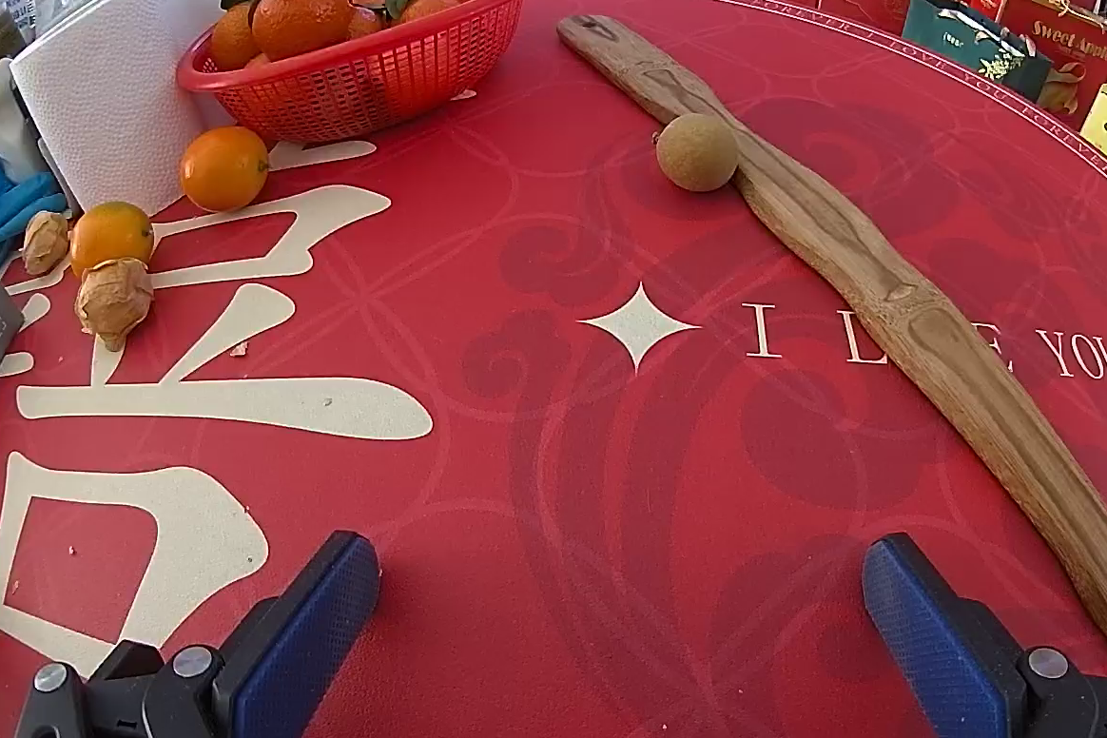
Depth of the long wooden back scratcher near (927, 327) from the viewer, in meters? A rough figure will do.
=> 0.14 m
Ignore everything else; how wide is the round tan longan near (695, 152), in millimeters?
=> 25 mm
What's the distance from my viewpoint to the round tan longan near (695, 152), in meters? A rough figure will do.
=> 0.17 m
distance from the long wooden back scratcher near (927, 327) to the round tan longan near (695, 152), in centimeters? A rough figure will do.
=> 8 cm
